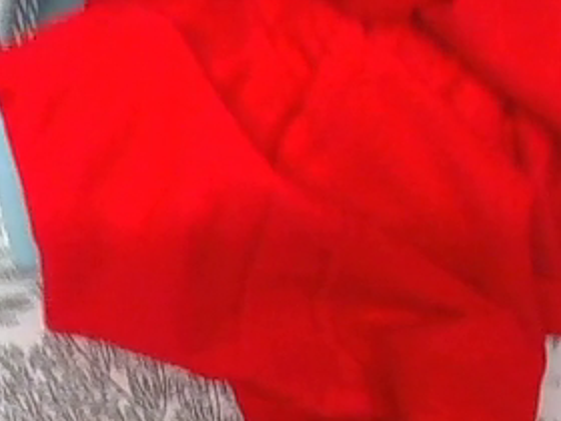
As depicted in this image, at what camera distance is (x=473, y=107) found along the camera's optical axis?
197mm

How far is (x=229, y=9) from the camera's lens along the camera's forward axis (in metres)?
0.206

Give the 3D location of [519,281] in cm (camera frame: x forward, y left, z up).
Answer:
(20.9, -6.0, -1.8)

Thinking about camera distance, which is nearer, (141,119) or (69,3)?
(141,119)

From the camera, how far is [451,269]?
20.3cm

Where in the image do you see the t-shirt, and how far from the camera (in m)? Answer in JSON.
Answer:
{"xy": [349, 157], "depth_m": 0.195}

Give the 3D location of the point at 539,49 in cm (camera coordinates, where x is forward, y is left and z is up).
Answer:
(18.9, -5.7, 3.6)

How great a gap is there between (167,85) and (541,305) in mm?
123

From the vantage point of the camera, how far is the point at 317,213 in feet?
0.604

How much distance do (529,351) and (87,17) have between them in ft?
0.453

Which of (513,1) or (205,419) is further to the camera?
(205,419)

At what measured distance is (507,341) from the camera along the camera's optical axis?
0.654ft

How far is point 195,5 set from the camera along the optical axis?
21.5cm

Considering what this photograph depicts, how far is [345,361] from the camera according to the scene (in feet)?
0.694

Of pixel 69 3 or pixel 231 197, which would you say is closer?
pixel 231 197

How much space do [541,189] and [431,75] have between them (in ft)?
0.131

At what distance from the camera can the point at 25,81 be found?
190mm
